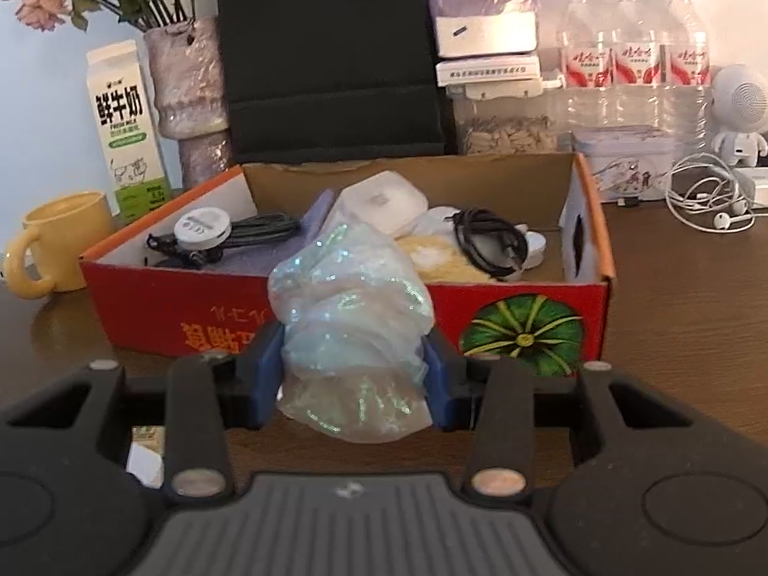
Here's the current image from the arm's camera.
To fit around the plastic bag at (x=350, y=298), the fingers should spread 1.5 in.
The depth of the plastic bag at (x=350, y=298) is 5.1 in.
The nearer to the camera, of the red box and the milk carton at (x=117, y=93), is the red box.
